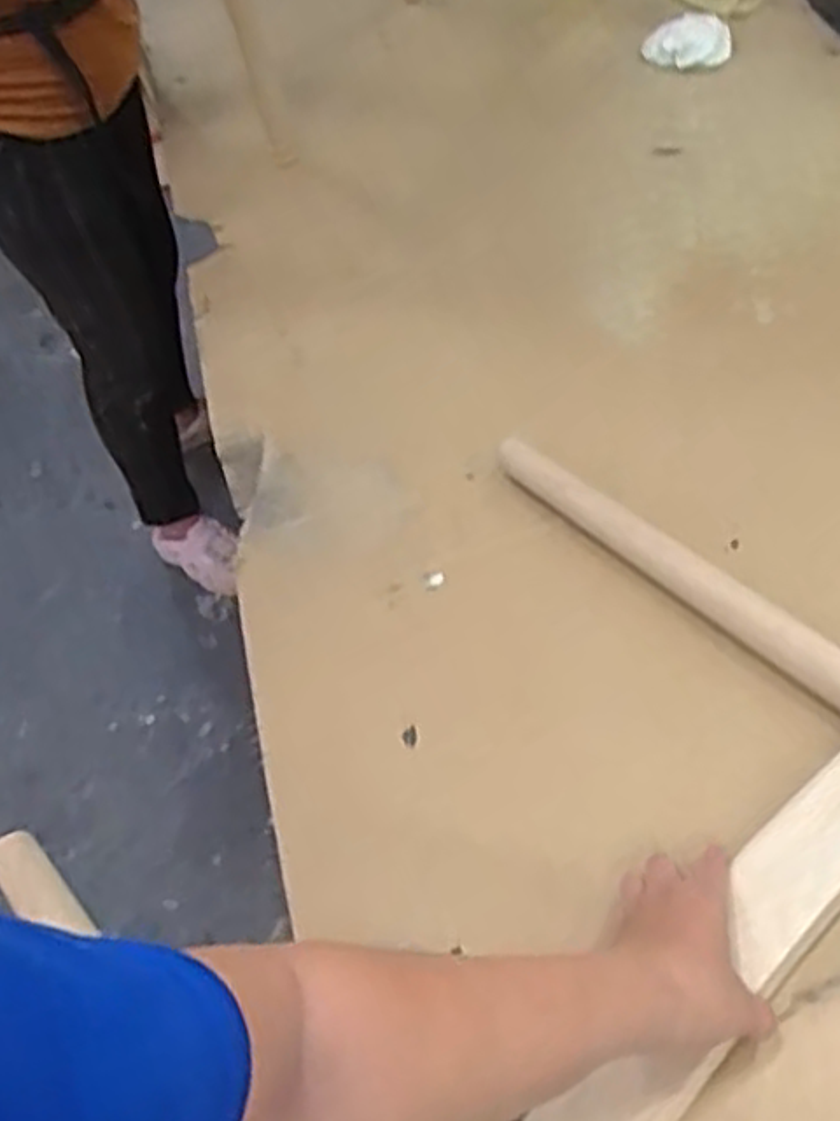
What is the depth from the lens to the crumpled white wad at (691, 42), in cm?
133.1
